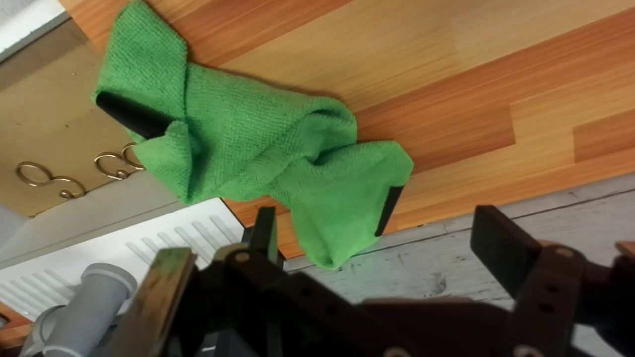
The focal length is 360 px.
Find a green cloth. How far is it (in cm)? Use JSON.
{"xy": [238, 114], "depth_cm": 20.2}
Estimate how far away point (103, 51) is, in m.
0.213
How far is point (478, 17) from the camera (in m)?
0.185
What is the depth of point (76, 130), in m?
0.364
